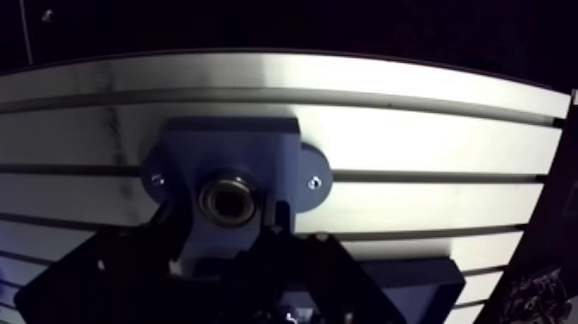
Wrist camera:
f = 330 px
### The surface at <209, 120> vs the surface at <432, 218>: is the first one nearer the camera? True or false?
True

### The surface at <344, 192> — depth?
21.3 cm

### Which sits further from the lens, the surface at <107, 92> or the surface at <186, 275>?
The surface at <186, 275>

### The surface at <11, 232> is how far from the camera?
22.5 cm

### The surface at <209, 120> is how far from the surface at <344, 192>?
9.7 cm

